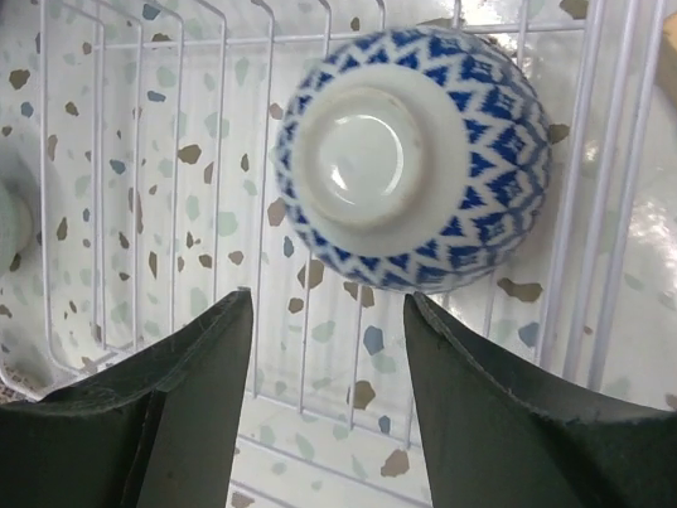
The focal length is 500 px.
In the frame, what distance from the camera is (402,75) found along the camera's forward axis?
6.21 inches

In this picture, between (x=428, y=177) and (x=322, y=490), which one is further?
(x=322, y=490)

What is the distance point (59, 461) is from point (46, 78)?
37.8 centimetres

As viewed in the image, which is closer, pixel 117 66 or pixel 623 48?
pixel 623 48

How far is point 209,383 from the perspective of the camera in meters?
0.101

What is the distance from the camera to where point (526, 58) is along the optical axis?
0.709ft

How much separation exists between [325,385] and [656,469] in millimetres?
249

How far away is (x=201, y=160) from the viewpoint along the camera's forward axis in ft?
0.995

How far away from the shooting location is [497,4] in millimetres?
219

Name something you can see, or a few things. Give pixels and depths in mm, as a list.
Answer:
- blue-and-white zigzag-patterned ceramic bowl (410, 160): 150 mm

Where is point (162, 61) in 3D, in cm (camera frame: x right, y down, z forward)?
(-11.2, -12.2, 30.9)

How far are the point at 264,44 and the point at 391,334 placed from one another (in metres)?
0.174

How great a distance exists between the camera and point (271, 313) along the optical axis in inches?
11.53

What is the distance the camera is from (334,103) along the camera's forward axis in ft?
0.521

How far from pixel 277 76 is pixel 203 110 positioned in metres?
0.056

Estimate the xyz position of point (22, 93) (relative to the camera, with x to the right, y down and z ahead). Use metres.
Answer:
(-0.246, -0.124, 0.374)

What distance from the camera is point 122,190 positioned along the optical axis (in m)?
0.337

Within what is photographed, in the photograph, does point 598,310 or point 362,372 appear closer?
point 598,310
